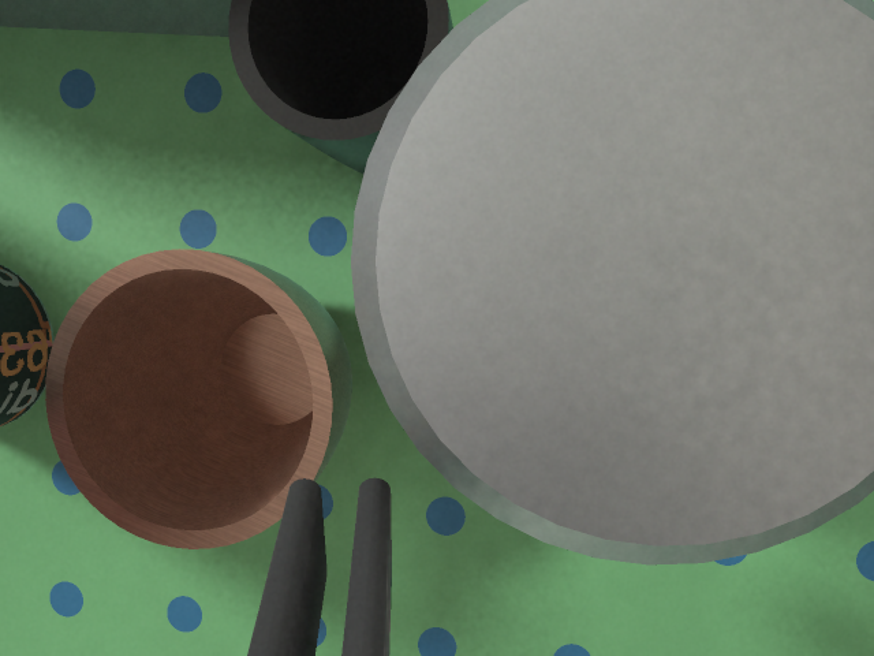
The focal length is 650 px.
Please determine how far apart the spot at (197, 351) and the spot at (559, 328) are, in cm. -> 14
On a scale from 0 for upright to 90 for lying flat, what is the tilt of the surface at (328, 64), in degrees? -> 2
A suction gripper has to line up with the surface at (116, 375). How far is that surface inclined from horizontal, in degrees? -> 82
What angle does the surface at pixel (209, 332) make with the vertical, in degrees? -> 23
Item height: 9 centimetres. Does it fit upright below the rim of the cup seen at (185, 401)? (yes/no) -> No
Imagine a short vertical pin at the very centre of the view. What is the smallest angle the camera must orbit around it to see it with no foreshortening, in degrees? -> 82
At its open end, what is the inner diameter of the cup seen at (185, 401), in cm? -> 6
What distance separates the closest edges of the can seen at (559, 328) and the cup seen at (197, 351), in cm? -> 2
